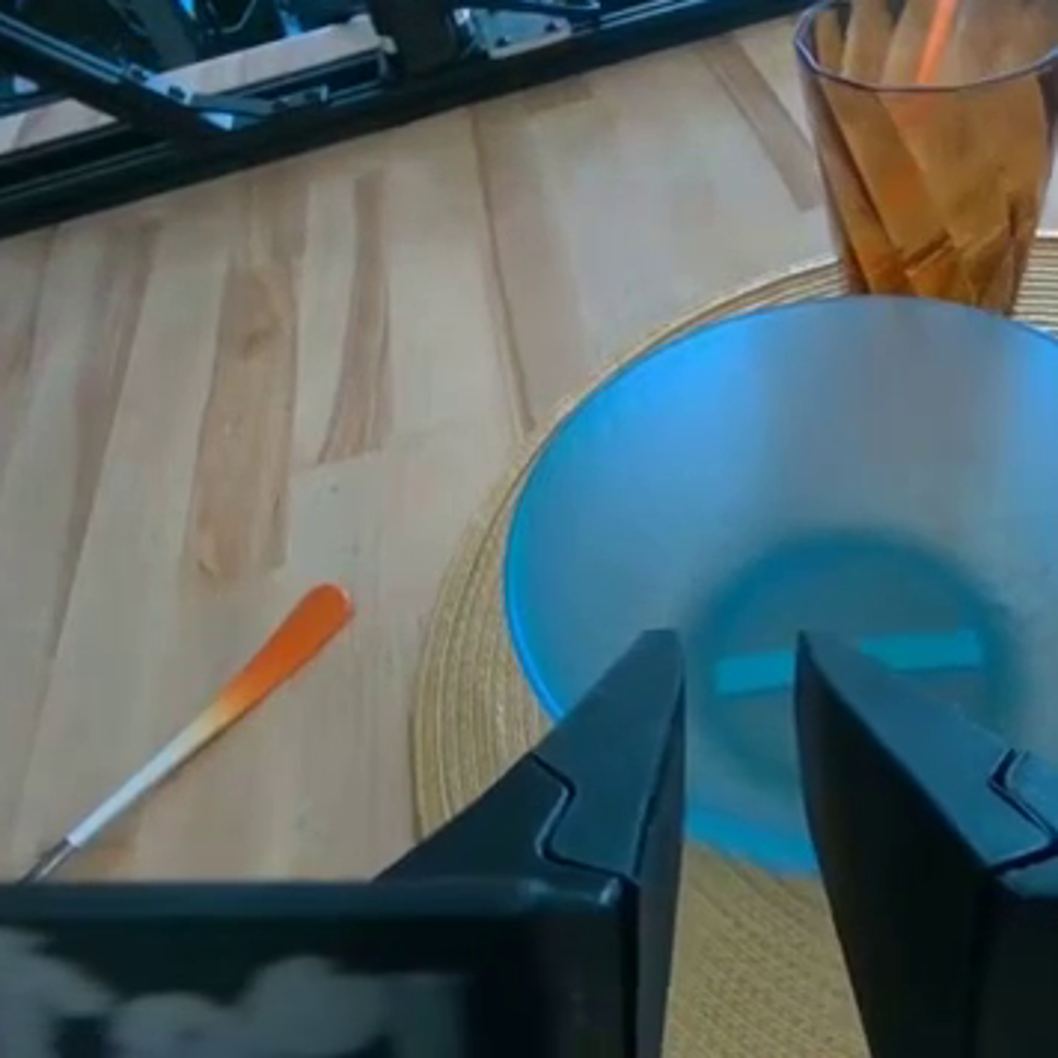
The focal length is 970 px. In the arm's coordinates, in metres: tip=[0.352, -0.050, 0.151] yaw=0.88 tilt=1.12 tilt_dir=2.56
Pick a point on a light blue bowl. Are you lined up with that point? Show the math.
Light blue bowl: at (866, 468)
Where the gripper would land, going straight down: (863, 1051)
Gap right in the picture: about 0.023 m
Gap up in the picture: about 0.165 m
Picture right, in the arm's axes = (cos(yaw), sin(yaw)) = (cos(0.88), sin(0.88)) = (0.637, 0.771)
Picture up, in the arm's axes = (-sin(yaw), cos(yaw)) = (-0.771, 0.637)
Move = gap right * picture right + gap up * picture up = 0.023 * (0.637, 0.771) + 0.165 * (-0.771, 0.637) = (-0.113, 0.123) m
Goal = tip + move = (0.352, -0.050) + (-0.113, 0.123) = (0.239, 0.073) m
Length of the move = sqrt((-0.113)^2 + 0.123^2) = 0.167 m
Lined up (within 0.02 m)? 0.167 >= 0.02, so no
